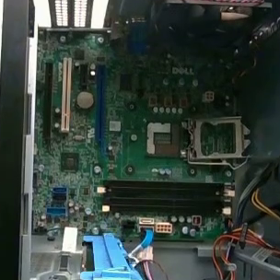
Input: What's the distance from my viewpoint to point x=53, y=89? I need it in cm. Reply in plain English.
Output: From where the picture was taken, point x=53, y=89 is about 42 centimetres away.
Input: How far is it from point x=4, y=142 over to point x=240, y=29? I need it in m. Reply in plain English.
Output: Point x=4, y=142 and point x=240, y=29 are 0.26 metres apart.
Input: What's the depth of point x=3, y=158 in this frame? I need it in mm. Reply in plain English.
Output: In this image, the depth of point x=3, y=158 is roughly 258 millimetres.
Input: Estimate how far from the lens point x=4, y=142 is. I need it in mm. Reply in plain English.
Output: The depth of point x=4, y=142 is 260 millimetres.
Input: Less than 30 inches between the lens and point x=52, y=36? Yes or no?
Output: yes
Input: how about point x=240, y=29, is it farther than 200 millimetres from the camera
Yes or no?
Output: yes
